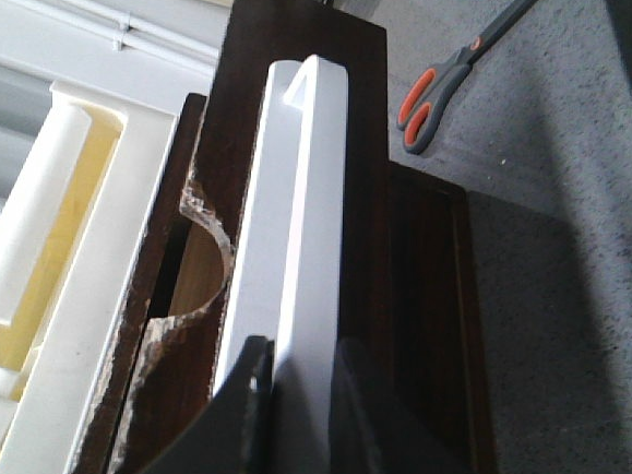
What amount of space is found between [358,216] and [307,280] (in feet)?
0.231

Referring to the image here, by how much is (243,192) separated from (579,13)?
0.274 m

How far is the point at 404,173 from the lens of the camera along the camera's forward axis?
37.6 centimetres

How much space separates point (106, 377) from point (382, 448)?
7.74 inches

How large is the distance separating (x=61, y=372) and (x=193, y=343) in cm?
12.2

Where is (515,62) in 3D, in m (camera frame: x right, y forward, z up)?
(0.141, 0.383, 0.123)

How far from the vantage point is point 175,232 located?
0.288 metres

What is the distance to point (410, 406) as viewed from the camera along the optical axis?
0.290 meters

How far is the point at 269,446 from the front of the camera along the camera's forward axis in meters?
0.098

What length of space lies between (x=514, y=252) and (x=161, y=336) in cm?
24.2

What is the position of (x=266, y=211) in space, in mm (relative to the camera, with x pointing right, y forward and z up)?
(-14, 149, 7)

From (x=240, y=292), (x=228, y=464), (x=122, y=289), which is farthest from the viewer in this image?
(x=122, y=289)

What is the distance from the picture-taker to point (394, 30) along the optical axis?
2.109 ft

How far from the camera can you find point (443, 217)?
14.62 inches

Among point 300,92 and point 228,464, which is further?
point 300,92

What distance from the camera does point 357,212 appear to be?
179 mm

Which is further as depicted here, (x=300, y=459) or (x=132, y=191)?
(x=132, y=191)

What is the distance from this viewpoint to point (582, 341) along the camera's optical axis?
26.5cm

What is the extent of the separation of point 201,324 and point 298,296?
0.180ft

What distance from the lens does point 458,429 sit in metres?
0.296

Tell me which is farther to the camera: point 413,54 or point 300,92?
point 413,54

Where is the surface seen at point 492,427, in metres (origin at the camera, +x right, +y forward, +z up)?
(0.097, 0.304, -0.105)

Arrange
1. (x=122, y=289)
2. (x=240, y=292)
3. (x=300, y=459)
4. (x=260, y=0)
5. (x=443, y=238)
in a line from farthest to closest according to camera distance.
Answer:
(x=443, y=238) → (x=122, y=289) → (x=260, y=0) → (x=240, y=292) → (x=300, y=459)
